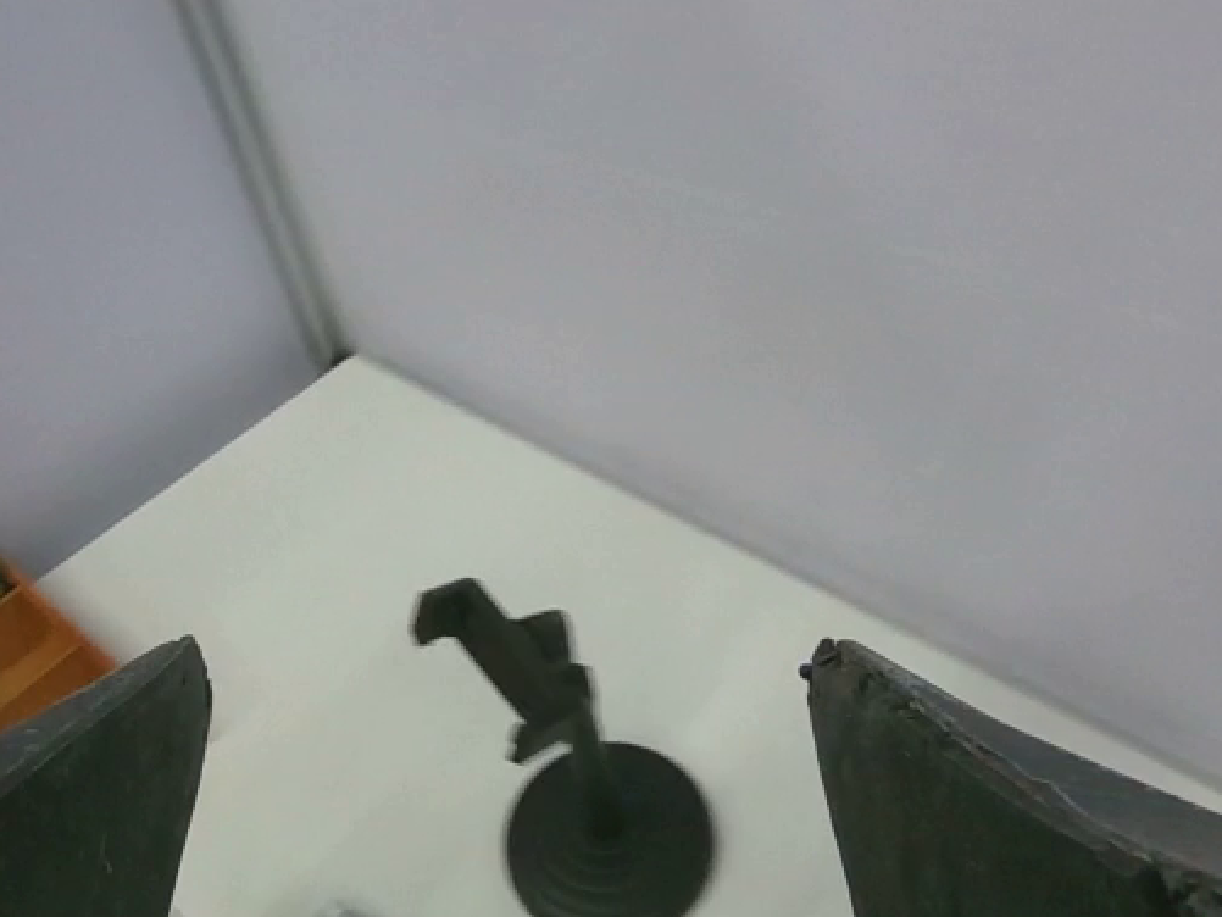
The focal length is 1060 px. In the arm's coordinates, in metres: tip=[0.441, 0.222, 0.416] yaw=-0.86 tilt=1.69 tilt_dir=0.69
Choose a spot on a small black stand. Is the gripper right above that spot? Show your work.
Small black stand: at (606, 818)
Where the gripper would land: below the image
Offset right in the image ≈ -0.009 m
Offset up in the image ≈ 0.191 m
Image right, in the arm's axes = (cos(yaw), sin(yaw)) = (cos(-0.86), sin(-0.86)) = (0.652, -0.758)
Image up, in the arm's axes = (-sin(yaw), cos(yaw)) = (0.758, 0.652)
Move = offset right · image right + offset up · image up = -0.009 · (0.652, -0.758) + 0.191 · (0.758, 0.652) = (0.139, 0.131) m
Goal = tip + move = (0.441, 0.222) + (0.139, 0.131) = (0.580, 0.353) m
Distance to move = √(0.139² + 0.131²) = 0.191 m
Lined up (within 0.02 m)? 0.191 ≥ 0.02, so no
